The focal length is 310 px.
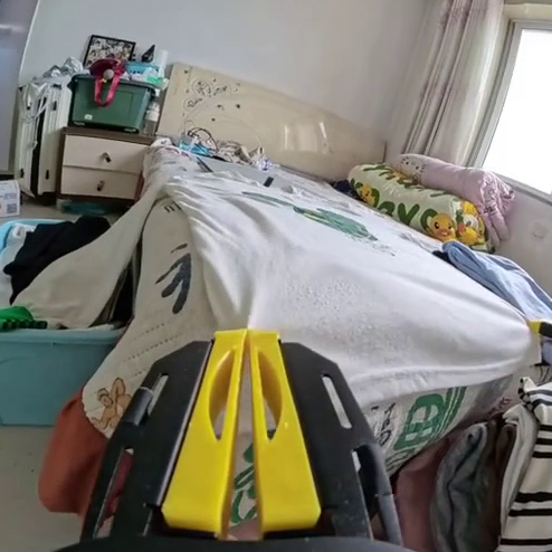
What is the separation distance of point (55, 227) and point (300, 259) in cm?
97.9

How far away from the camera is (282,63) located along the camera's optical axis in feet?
10.150

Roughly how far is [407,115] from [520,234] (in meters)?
2.074

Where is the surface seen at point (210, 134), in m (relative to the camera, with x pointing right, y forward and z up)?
(-0.609, 2.895, 1.396)

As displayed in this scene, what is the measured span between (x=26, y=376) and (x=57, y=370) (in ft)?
0.282

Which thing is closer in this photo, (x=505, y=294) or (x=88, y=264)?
(x=88, y=264)

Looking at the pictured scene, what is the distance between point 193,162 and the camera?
1.816m

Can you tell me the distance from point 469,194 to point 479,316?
2275mm

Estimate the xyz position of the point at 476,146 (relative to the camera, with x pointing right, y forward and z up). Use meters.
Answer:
(2.357, 3.169, 1.576)

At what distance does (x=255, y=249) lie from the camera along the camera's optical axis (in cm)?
41.3

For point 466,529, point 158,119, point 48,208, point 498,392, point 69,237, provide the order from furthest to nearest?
point 158,119
point 48,208
point 69,237
point 498,392
point 466,529

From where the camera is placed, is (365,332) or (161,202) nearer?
(365,332)

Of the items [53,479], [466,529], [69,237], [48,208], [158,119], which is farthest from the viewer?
[158,119]

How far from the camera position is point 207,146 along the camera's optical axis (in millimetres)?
2671

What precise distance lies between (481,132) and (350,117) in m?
1.591

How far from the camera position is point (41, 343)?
0.537 m

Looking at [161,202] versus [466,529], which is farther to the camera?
[161,202]

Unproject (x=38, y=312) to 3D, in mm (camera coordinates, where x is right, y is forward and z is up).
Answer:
(-555, 600, -68)

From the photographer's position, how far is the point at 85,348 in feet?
1.931

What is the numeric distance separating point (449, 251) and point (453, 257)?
0.087ft

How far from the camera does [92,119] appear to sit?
236.4 cm

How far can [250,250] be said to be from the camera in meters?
0.405

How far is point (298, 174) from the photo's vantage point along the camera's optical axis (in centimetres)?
355.2
